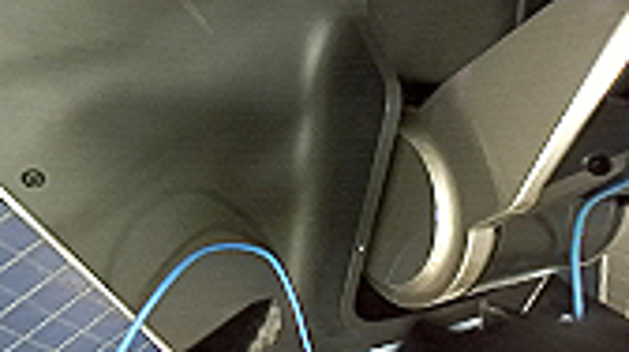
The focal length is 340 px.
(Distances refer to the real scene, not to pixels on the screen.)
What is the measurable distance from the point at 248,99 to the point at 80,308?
1.685 ft

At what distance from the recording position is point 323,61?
0.200 metres

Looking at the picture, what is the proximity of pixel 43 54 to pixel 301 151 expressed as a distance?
0.444 ft

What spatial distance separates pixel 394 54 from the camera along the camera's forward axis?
0.879ft

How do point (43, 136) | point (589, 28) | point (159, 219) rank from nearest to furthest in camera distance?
point (589, 28) → point (43, 136) → point (159, 219)

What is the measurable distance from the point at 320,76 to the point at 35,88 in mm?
141

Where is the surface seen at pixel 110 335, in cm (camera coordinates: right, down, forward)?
(-33.1, 24.9, 55.5)

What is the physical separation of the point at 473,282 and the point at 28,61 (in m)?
0.241

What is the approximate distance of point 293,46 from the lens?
0.641 ft

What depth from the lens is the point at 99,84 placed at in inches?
6.27

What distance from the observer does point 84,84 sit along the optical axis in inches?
6.17

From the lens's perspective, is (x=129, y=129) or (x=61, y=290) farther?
(x=61, y=290)

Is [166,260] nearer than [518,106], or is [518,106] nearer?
[518,106]

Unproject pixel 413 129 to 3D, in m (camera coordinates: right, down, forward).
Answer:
(0.059, -0.032, 0.191)

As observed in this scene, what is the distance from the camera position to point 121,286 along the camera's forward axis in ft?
0.616

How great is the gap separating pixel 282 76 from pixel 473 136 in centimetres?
10.9

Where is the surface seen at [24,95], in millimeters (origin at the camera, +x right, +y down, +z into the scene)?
(-127, -40, 148)

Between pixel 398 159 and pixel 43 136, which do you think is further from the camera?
pixel 398 159

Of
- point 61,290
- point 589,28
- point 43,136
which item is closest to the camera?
point 589,28

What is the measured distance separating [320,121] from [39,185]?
0.489ft

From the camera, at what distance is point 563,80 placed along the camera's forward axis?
5.22 inches

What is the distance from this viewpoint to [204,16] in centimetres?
17.2

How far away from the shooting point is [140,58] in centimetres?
16.4
